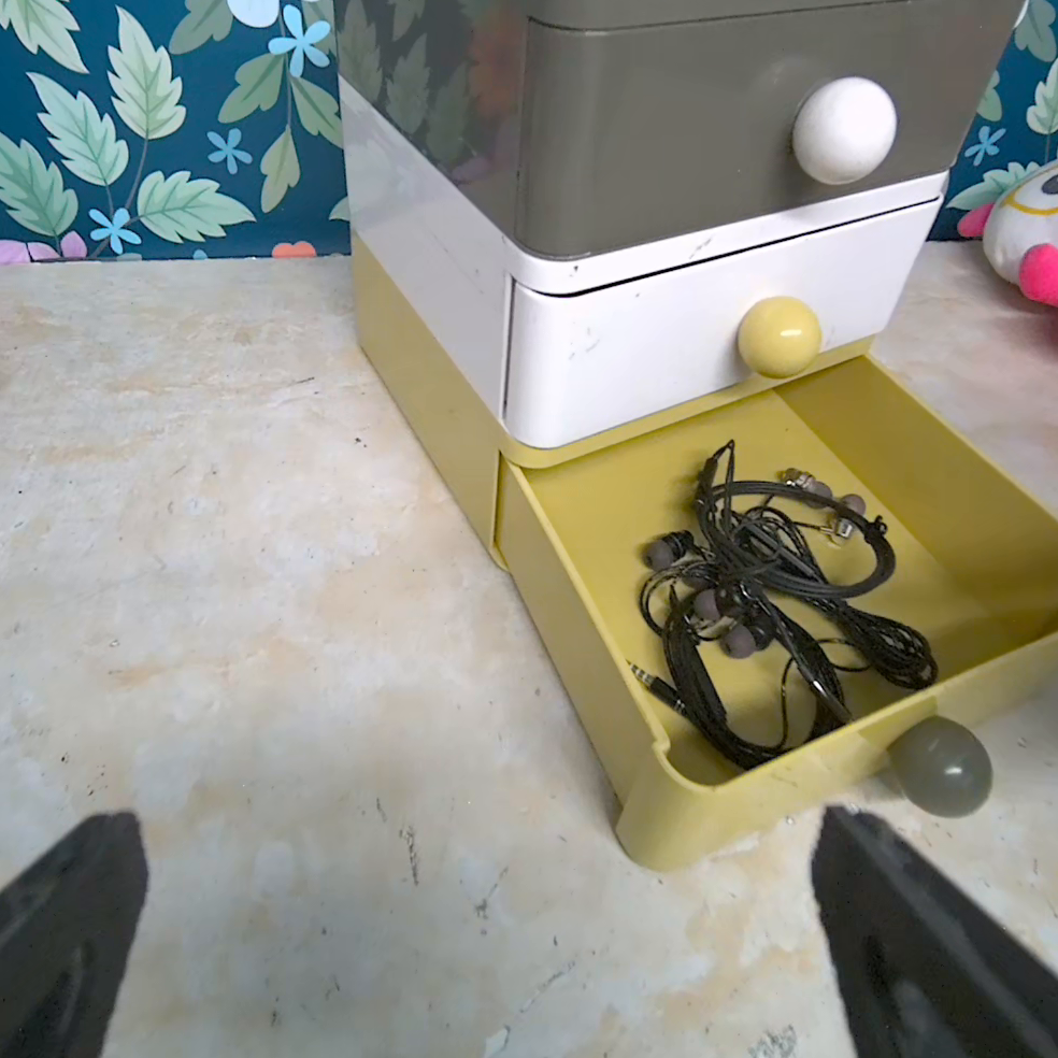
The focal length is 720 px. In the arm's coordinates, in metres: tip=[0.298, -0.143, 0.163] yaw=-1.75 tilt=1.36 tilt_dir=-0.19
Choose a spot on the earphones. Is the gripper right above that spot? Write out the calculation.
Earphones: at (767, 596)
Spot straight below the gripper: below the image
Offset right in the image ≈ 0.119 m
Offset up in the image ≈ 0.147 m
Image right, in the arm's axes = (cos(yaw), sin(yaw)) = (cos(-1.75), sin(-1.75)) = (-0.178, -0.984)
Image up, in the arm's axes = (-sin(yaw), cos(yaw)) = (0.984, -0.178)
Move = offset right · image right + offset up · image up = 0.119 · (-0.178, -0.984) + 0.147 · (0.984, -0.178) = (0.123, -0.143) m
Target = tip + move = (0.298, -0.143) + (0.123, -0.143) = (0.421, -0.286) m
Distance to move = √(0.123² + (-0.143)²) = 0.189 m
Lined up (within 0.02 m)? 0.189 ≥ 0.02, so no
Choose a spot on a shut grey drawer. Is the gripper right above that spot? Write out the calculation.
Shut grey drawer: at (668, 126)
Spot straight below the gripper: below the image
Offset right in the image ≈ 0.050 m
Offset up in the image ≈ 0.178 m
Image right, in the arm's axes = (cos(yaw), sin(yaw)) = (cos(-1.75), sin(-1.75)) = (-0.178, -0.984)
Image up, in the arm's axes = (-sin(yaw), cos(yaw)) = (0.984, -0.178)
Move = offset right · image right + offset up · image up = 0.050 · (-0.178, -0.984) + 0.178 · (0.984, -0.178) = (0.166, -0.081) m
Target = tip + move = (0.298, -0.143) + (0.166, -0.081) = (0.464, -0.224) m
Distance to move = √(0.166² + (-0.081)²) = 0.185 m
Lined up (within 0.02 m)? 0.185 ≥ 0.02, so no
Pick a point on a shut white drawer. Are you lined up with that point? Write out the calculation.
Shut white drawer: at (668, 352)
Spot straight below the gripper: below the image
Offset right in the image ≈ 0.067 m
Offset up in the image ≈ 0.183 m
Image right, in the arm's axes = (cos(yaw), sin(yaw)) = (cos(-1.75), sin(-1.75)) = (-0.178, -0.984)
Image up, in the arm's axes = (-sin(yaw), cos(yaw)) = (0.984, -0.178)
Move = offset right · image right + offset up · image up = 0.067 · (-0.178, -0.984) + 0.183 · (0.984, -0.178) = (0.168, -0.099) m
Target = tip + move = (0.298, -0.143) + (0.168, -0.099) = (0.466, -0.242) m
Distance to move = √(0.168² + (-0.099)²) = 0.195 m
Lined up (within 0.02 m)? 0.195 ≥ 0.02, so no
